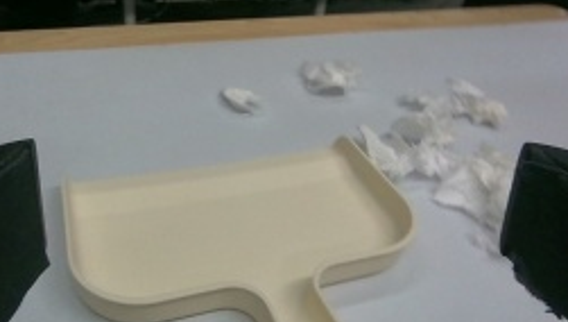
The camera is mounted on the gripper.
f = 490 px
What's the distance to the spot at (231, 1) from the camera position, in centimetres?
Roughly 225.8 centimetres.
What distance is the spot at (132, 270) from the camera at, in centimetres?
Roughly 22.3 centimetres.
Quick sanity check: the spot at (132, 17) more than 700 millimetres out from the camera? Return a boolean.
True
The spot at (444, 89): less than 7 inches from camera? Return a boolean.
False
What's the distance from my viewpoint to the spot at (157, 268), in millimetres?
Roughly 228 millimetres.
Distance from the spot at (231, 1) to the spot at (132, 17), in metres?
Roughly 0.696 metres.
